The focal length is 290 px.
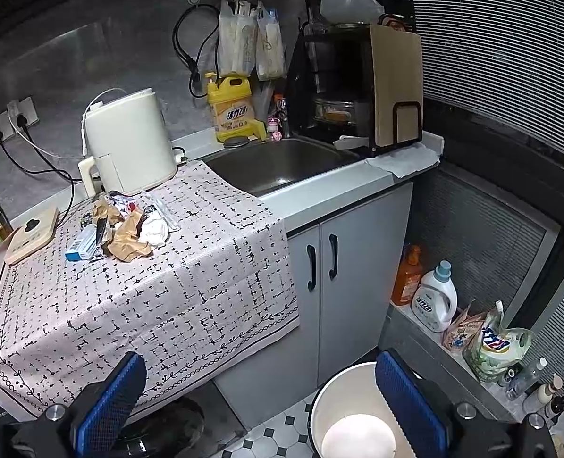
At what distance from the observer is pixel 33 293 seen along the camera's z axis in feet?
1.343

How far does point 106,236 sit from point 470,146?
0.869 metres

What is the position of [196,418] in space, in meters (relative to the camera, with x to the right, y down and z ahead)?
(-0.232, 0.519, 0.653)

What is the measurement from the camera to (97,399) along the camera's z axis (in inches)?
2.65

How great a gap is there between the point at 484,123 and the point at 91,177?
3.536 feet

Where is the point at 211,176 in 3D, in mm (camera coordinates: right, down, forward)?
(-171, -131, 691)

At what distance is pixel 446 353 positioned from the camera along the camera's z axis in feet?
2.644

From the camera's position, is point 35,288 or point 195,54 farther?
point 195,54

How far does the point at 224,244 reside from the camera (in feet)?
1.524

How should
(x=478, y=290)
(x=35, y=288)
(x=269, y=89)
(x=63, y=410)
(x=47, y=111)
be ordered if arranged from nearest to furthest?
(x=63, y=410) → (x=35, y=288) → (x=47, y=111) → (x=478, y=290) → (x=269, y=89)

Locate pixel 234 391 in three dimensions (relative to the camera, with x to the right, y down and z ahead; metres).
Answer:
(-0.128, 0.452, 0.715)

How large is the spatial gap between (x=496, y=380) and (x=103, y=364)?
1.081 meters

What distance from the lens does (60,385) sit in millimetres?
356

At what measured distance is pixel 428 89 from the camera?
71.1 centimetres

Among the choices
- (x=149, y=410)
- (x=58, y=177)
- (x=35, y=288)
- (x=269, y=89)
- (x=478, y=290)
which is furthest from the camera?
(x=269, y=89)

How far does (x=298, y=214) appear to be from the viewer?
1.725 feet

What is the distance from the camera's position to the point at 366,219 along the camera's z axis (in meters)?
0.667

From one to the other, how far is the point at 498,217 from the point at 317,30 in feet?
2.386

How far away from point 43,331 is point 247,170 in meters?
0.716

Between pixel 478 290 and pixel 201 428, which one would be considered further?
pixel 478 290

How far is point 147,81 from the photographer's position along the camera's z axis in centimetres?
75.3

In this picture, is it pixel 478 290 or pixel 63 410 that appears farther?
pixel 478 290

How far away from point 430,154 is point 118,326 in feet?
2.727
